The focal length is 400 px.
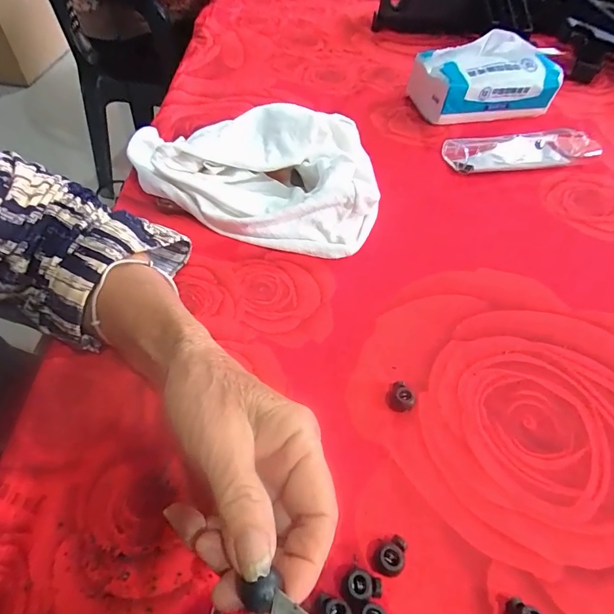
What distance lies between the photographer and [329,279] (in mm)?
329

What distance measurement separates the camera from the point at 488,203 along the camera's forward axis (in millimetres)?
393

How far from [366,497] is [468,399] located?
0.318 feet

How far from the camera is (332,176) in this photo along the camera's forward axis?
334 mm

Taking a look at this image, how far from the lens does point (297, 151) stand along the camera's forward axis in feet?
1.184

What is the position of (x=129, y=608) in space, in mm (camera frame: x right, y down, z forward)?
(-83, 140, 183)

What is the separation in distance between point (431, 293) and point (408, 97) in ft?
1.072

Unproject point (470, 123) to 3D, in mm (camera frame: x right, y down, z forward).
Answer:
(198, -223, 491)

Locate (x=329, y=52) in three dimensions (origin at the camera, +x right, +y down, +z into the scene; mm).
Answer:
(34, -382, 609)

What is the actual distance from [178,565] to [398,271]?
0.251 meters

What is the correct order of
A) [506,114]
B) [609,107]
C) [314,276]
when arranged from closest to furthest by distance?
[314,276] < [506,114] < [609,107]

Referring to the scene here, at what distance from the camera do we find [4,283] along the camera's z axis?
0.903ft

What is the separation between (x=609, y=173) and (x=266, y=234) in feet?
1.255

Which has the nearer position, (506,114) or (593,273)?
(593,273)

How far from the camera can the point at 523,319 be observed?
1.016 ft

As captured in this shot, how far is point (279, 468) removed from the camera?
178 mm

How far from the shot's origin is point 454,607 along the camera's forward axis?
197mm

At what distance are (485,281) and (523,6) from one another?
0.625 meters

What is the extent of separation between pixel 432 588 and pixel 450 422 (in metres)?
0.093

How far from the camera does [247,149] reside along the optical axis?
1.210 ft

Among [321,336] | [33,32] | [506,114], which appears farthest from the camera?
[33,32]

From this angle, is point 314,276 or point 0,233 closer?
point 0,233

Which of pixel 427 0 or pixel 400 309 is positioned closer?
pixel 400 309
